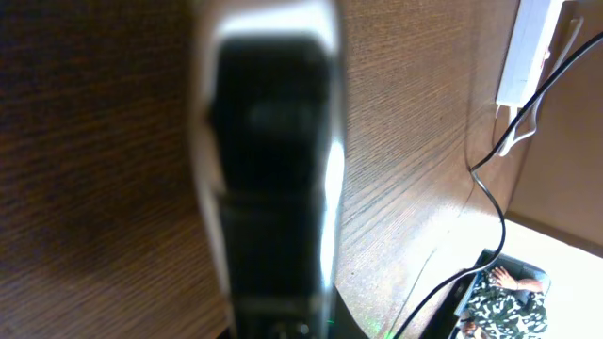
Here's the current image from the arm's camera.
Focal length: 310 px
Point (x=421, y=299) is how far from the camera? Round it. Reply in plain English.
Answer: Point (x=421, y=299) sits about 0.35 metres away.
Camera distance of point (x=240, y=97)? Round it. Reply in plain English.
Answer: The camera is 0.08 metres from point (x=240, y=97).
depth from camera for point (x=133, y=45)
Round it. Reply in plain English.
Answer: Approximately 0.07 metres.
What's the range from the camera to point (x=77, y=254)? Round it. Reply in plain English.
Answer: 0.08 metres.
